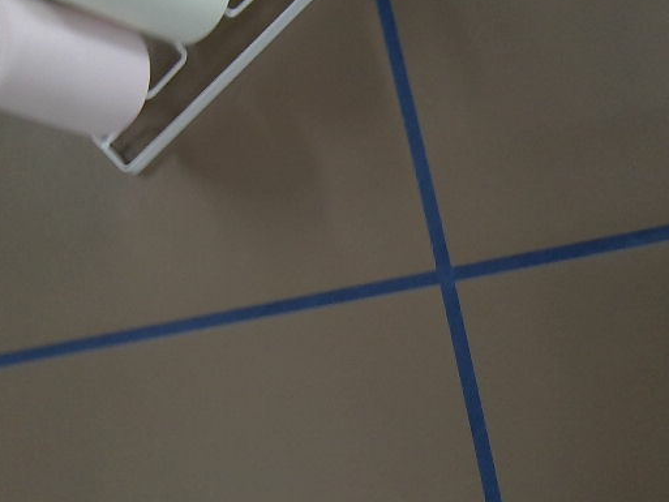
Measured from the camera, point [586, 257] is 38.9 centimeters away.
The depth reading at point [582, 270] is 38.9 centimeters.
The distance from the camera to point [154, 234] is 45.1 centimeters.
